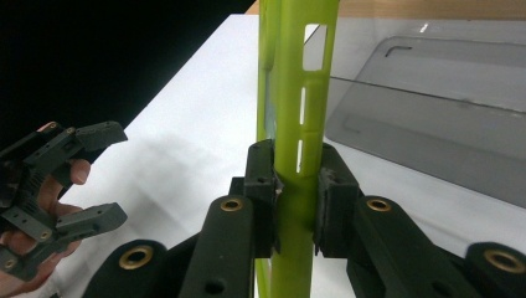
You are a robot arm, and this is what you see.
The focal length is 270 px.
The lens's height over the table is 23.9 centimeters.
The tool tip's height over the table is 14.7 centimeters.
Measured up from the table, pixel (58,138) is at 13.1 centimeters.
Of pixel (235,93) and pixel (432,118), pixel (432,118) is higher.
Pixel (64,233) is 12.0 centimeters above the table.
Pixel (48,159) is 12.9 centimeters above the table.
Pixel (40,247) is 12.3 centimeters above the table.
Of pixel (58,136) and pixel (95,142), pixel (58,136) is higher.
